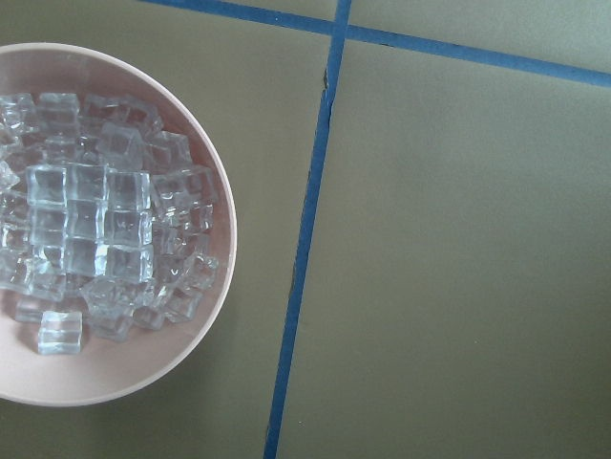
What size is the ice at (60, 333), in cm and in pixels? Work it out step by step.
Actual size ≈ 2.7 cm
Endpoints: (60, 312), (60, 353)
Size in pixels = 353 − 312 = 41 px
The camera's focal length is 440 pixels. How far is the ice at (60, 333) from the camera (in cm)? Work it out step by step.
Distance = focal length × actual size ÷ size in pixels = 440 × 2.7 ÷ 41 = 29.0 cm
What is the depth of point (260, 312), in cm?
34.9
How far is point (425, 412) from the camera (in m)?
0.36
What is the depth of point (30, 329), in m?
0.29
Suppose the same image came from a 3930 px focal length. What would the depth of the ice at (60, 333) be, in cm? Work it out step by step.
Distance = focal length × actual size ÷ size in pixels = 3930 × 2.7 ÷ 41 = 258.8 cm
